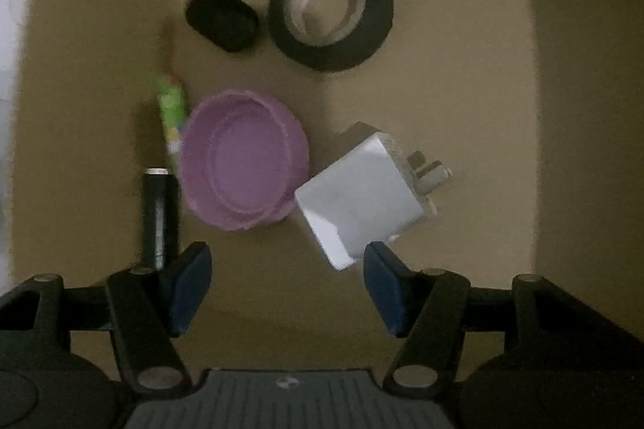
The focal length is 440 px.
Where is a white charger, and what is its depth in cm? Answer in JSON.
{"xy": [362, 199], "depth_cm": 18.3}
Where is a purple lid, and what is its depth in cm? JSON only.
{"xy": [243, 170], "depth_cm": 23.5}
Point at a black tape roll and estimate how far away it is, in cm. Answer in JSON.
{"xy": [330, 9], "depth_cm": 21.8}
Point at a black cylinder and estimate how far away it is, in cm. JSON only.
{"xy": [159, 217], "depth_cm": 24.9}
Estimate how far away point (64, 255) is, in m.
0.204
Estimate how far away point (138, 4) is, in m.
0.243
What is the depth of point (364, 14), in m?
0.201
